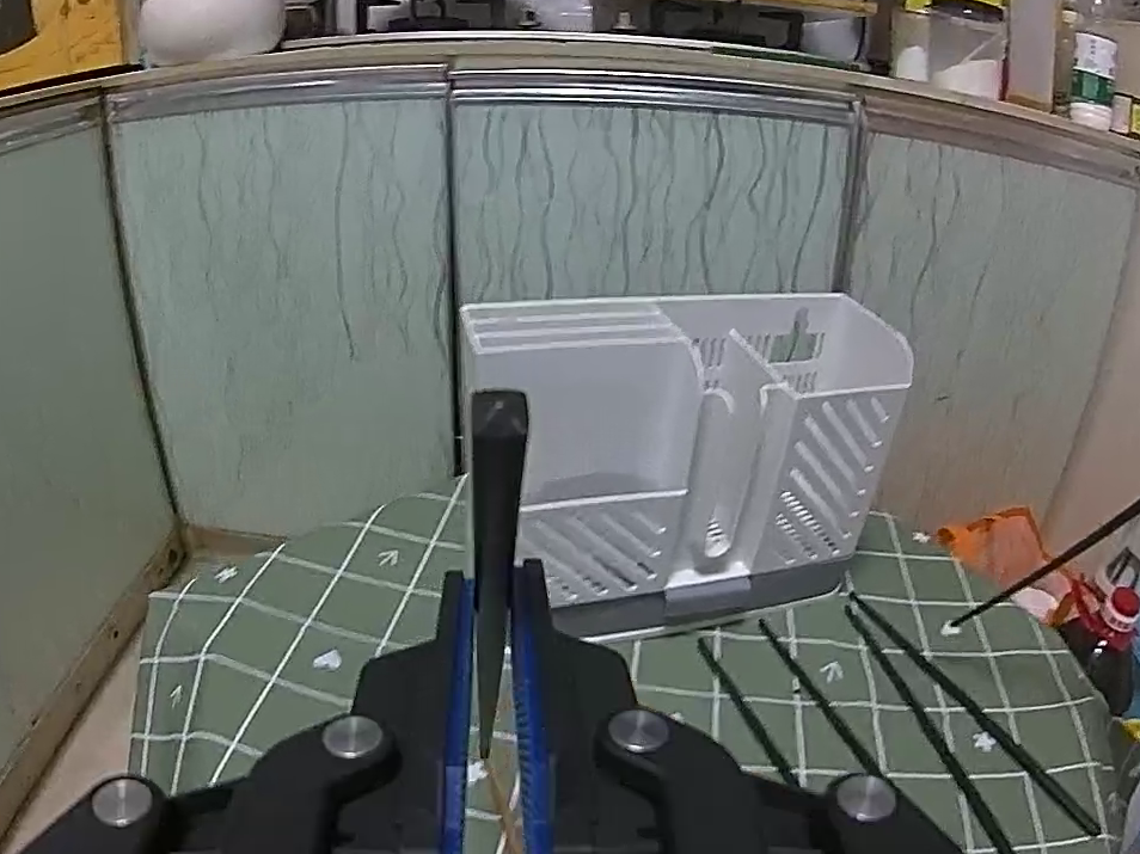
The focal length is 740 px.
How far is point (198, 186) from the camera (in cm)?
83.2
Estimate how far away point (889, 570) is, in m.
0.467
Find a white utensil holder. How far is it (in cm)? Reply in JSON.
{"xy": [706, 437], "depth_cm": 36.1}
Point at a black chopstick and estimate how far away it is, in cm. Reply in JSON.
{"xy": [1058, 793], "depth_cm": 27.6}
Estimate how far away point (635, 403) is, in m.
0.359
